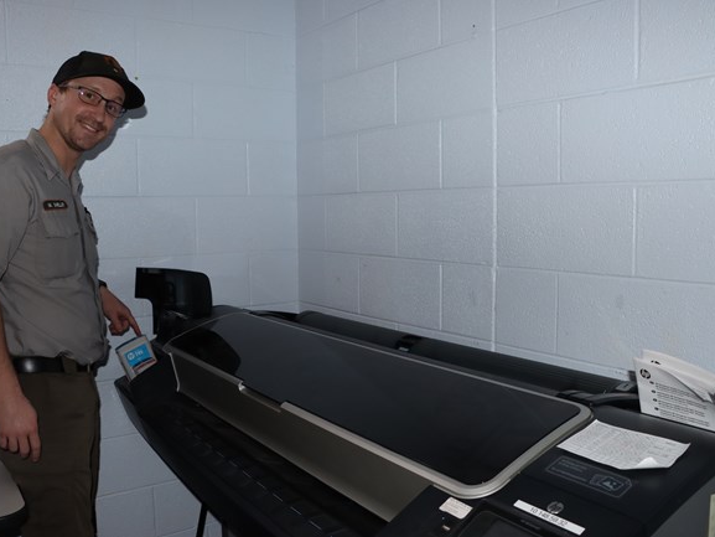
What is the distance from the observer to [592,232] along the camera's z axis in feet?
5.45

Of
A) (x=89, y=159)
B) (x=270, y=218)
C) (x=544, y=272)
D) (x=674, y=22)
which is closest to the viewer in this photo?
(x=674, y=22)

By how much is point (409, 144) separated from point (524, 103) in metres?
0.48

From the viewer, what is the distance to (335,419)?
1320 millimetres

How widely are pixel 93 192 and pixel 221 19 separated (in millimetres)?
848

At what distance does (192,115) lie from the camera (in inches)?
99.7

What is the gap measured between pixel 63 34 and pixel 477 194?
1520mm

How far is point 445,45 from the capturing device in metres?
2.03

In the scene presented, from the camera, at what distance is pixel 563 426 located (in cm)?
115

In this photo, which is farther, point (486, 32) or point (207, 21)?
point (207, 21)

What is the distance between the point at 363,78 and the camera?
2.38m

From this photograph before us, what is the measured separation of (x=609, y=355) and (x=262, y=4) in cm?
194

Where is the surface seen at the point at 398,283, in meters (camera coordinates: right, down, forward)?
(0.14, 0.05, 2.27)

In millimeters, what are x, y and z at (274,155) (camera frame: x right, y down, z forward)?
(-349, -474, 2755)

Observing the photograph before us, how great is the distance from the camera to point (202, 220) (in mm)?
2585

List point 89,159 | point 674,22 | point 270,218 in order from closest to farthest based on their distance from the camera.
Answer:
point 674,22 < point 89,159 < point 270,218

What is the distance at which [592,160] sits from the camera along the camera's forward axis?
165cm

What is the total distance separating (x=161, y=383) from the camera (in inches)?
78.7

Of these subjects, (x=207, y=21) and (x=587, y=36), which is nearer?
(x=587, y=36)

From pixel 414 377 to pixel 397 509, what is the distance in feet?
1.24

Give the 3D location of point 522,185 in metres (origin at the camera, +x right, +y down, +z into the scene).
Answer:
(0.46, -0.23, 1.83)

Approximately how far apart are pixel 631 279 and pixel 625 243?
87 mm

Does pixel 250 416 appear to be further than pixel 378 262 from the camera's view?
No
